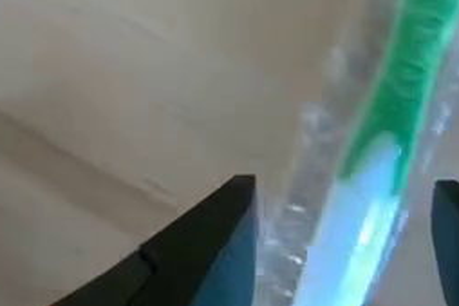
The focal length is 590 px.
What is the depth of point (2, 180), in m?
0.126
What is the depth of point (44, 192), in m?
0.126
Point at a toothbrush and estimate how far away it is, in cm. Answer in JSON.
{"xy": [362, 201], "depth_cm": 12.3}
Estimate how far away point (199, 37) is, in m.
0.119
